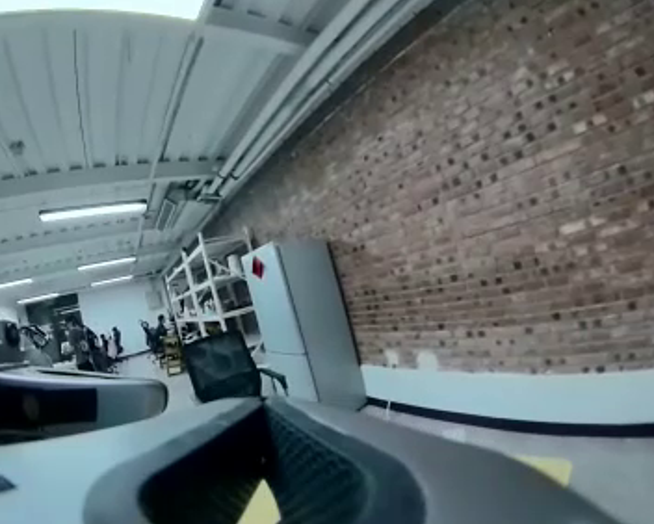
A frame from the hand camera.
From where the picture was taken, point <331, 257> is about 2.34 m away.
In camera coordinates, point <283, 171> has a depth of 2.59 m.
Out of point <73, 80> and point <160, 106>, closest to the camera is point <73, 80>.
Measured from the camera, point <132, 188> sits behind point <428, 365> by 0.94 m.
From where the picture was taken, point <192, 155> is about 2.71 m away.
